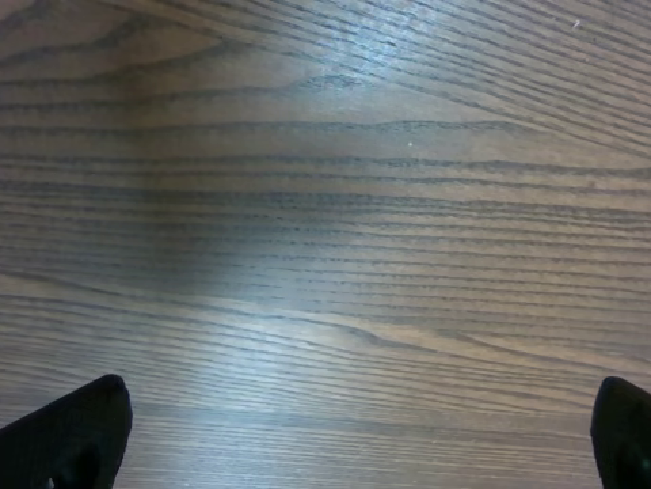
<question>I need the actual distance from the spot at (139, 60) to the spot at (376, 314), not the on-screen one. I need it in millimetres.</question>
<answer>The spot at (139, 60) and the spot at (376, 314) sit about 166 millimetres from each other.</answer>
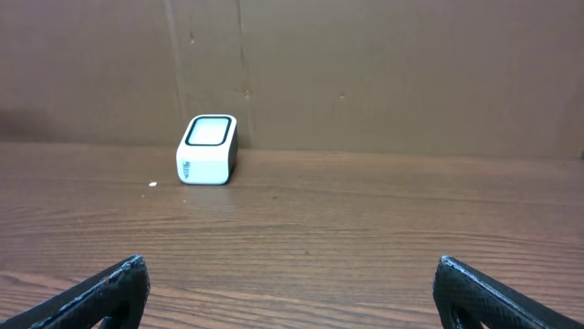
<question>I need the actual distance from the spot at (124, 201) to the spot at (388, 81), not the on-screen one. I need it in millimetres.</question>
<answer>The spot at (124, 201) and the spot at (388, 81) sit about 507 millimetres from each other.</answer>
